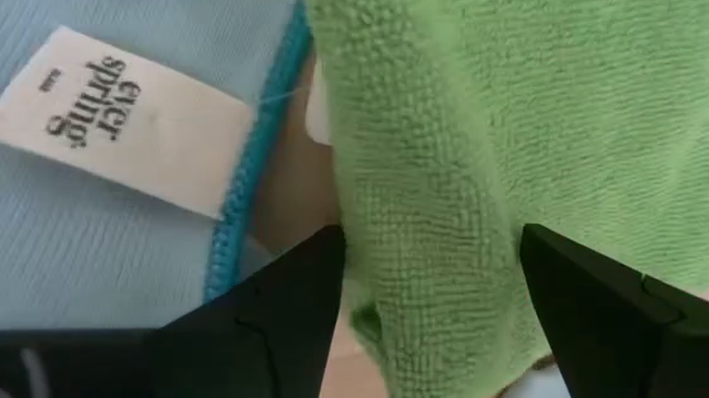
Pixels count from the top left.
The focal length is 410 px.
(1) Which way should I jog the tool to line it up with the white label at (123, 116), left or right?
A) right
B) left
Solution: B) left
